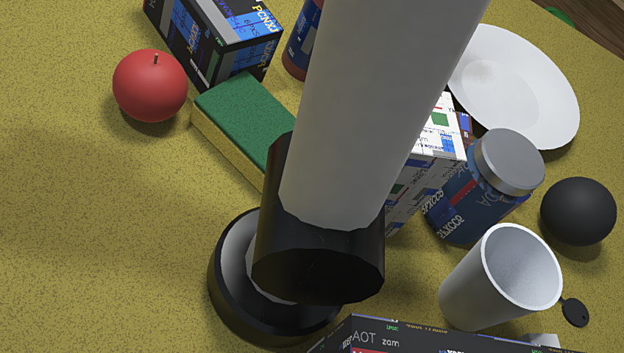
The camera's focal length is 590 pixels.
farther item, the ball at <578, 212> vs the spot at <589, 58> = The spot at <589, 58>.
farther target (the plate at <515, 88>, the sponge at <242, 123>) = The plate.
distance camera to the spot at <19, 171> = 17.3 inches.
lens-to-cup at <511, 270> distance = 19.4 inches.
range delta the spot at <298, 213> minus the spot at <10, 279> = -2.8 inches.
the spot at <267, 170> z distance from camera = 14.8 inches.
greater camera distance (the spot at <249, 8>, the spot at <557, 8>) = The spot at <557, 8>.
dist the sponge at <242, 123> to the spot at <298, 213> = 7.3 inches.
